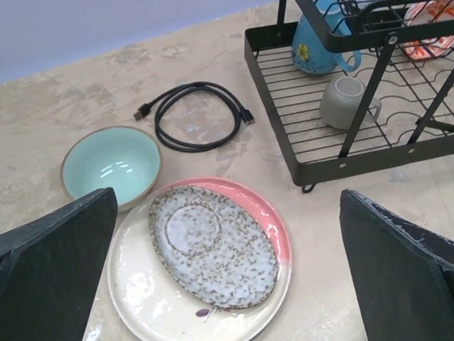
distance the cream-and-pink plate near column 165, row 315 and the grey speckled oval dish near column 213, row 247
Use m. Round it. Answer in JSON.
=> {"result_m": 0.09}
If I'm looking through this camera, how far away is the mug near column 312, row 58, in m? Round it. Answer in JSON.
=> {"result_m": 0.59}
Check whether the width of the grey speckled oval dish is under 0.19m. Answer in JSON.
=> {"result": true}
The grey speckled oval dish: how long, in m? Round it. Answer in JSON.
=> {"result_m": 0.17}
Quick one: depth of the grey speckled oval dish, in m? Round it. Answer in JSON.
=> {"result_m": 0.44}
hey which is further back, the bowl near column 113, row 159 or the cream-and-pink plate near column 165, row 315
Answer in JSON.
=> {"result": "bowl"}
